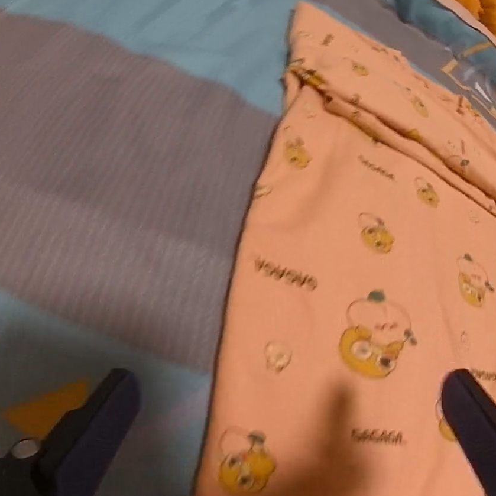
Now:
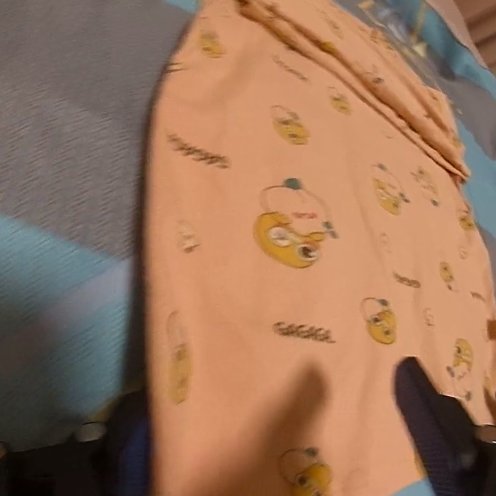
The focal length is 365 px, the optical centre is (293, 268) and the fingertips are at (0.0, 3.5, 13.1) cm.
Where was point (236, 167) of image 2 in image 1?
[323, 286]
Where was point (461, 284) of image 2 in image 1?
out of view
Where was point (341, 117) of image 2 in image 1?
[428, 210]
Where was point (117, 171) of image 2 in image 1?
[213, 299]
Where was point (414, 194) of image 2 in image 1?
out of view
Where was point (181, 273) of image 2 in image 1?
[269, 391]
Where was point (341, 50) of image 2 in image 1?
[427, 135]
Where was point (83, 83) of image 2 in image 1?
[178, 209]
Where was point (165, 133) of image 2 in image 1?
[255, 259]
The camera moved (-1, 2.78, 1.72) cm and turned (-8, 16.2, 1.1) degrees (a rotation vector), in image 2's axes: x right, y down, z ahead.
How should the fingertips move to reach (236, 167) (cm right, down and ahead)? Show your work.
Same point in image 1: (323, 286)
Lens distortion: small
With the camera's turn undone = (323, 286) rotated by (8, -16.2, -1.1) degrees = (218, 235)
Shift in y = 235 - 167 = 68 px
Pixels from centre = 235 - 268 = -33 px
Depth = (focal length * move down - pixels from centre * move ahead) / shift = (365 * 2.78 - (-33) * 1.72) / 68 = (1014.7 - (-56.76)) / 68 = 1071.46 / 68 = 15.8 cm
Right of the camera ≈ -2.5 cm
Down from the camera ≈ -4.5 cm
Offset = (right, down, depth) - fingertips = (-2.5, -4.5, 15.8) - (0.0, 3.5, 13.1) = (-2.5, -8.0, 2.7) cm
Would the fingertips close on that exact spot? no
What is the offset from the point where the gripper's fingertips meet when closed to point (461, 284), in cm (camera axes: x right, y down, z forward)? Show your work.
Same point in image 1: out of view, so can't triangulate
Depth by eye ≈ 28.8 cm
Right of the camera ≈ 14.3 cm
Down from the camera ≈ 1.4 cm
Offset = (right, down, depth) - fingertips = (14.3, 1.4, 28.8) - (0.0, 3.5, 13.1) = (14.3, -2.1, 15.7) cm
Would the fingertips close on that exact spot? no
